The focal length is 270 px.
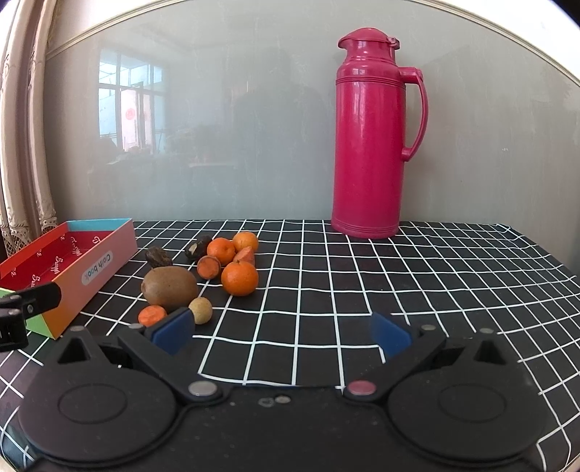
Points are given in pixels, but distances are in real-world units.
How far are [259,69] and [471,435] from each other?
595 mm

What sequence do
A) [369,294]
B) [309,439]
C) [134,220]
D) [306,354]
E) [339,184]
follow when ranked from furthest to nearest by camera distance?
[134,220] → [339,184] → [369,294] → [306,354] → [309,439]

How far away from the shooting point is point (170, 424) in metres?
0.042

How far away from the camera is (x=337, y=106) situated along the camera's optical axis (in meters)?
0.429

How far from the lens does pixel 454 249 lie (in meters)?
0.413

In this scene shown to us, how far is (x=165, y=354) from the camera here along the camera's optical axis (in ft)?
0.228

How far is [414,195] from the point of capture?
546 millimetres

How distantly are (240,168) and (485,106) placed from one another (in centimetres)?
60.3

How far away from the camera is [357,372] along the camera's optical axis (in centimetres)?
20.1

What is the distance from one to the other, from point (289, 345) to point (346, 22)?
59.6 centimetres

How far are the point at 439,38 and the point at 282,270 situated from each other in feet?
2.011

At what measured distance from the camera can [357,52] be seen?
365mm

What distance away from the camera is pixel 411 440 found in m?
0.037

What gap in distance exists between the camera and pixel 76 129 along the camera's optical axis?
51.5cm

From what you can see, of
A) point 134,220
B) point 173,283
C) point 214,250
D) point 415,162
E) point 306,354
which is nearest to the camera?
point 306,354

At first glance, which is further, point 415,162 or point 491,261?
point 415,162

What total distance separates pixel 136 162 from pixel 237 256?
15.85 inches

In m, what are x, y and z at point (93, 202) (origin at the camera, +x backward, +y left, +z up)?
(-0.593, 0.513, 0.121)

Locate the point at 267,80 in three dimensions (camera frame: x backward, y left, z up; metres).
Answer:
(-0.474, 0.032, 0.338)

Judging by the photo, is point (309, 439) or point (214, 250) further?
point (214, 250)

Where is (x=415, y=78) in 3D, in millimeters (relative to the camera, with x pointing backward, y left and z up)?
(-340, -216, 275)

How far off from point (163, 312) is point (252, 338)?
0.301ft

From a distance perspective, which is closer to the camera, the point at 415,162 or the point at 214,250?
the point at 214,250
